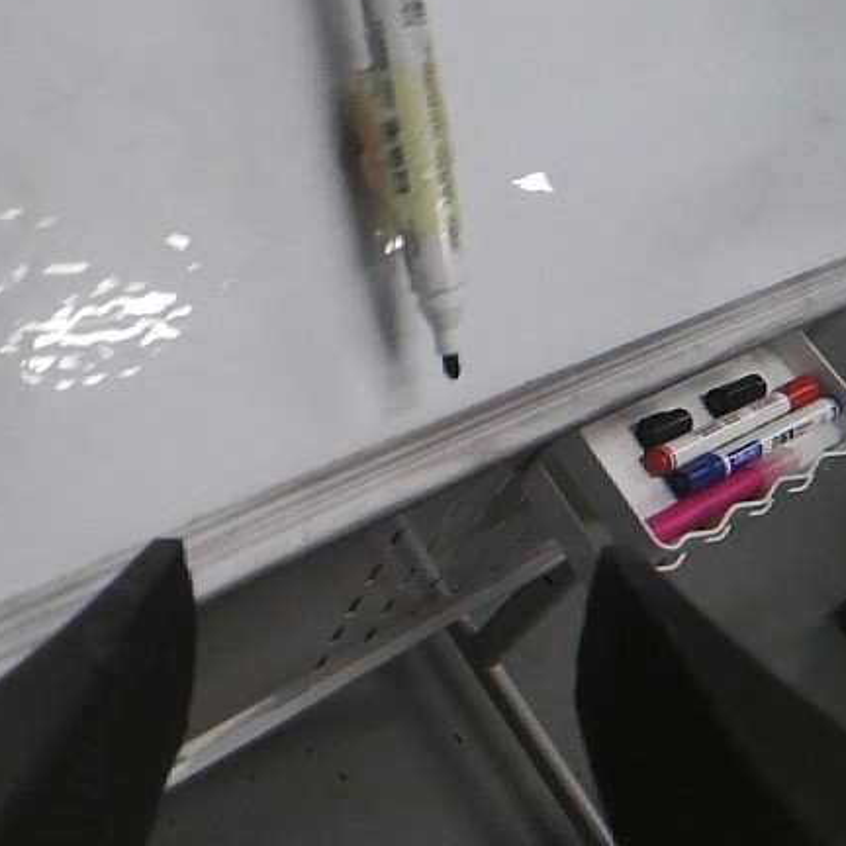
What forward advance puts the fingertips level with the pen? A rough figure will do. Say it as you would aloud.
Fifteen centimetres
how much to move the arm left or right and up or down so it lines up with the pen
A rough figure will do. Say it as you would aloud.
One centimetre to the right and four centimetres up
